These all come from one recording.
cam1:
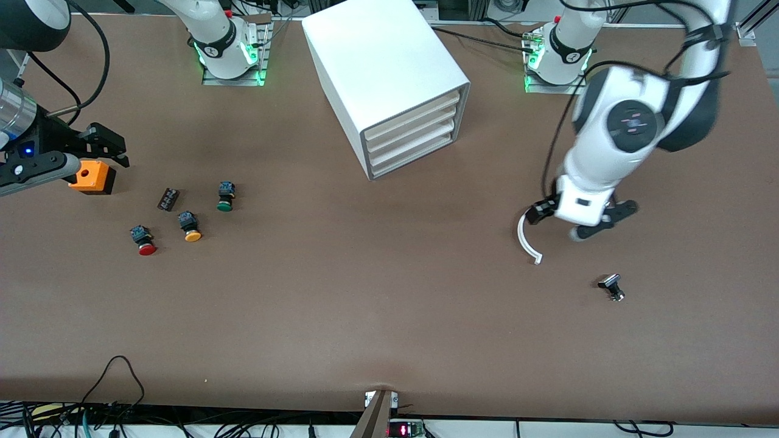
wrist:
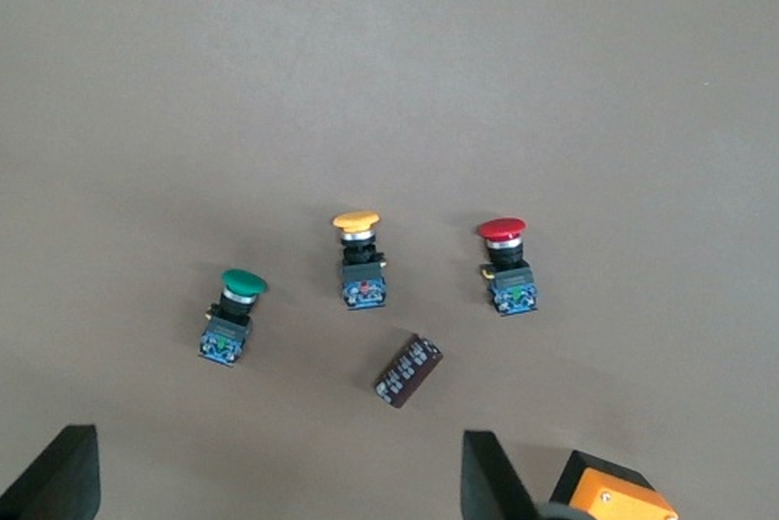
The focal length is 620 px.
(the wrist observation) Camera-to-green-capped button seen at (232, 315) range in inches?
20.9 inches
